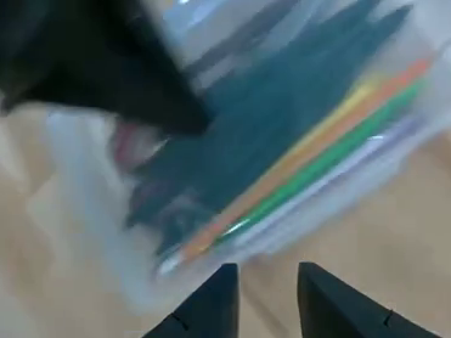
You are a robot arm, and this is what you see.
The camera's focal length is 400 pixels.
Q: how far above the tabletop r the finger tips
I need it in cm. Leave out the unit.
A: 10.5
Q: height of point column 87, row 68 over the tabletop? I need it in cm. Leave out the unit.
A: 10.0
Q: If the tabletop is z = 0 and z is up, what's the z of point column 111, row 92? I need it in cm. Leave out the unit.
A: 8.4
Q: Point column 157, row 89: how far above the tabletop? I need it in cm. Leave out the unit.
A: 7.1
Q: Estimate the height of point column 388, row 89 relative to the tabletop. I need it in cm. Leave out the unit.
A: 0.0
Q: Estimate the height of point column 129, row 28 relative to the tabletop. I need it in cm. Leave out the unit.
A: 8.7
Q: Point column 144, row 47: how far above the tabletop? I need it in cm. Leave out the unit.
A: 7.9
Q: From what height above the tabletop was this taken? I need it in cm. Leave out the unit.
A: 21.4
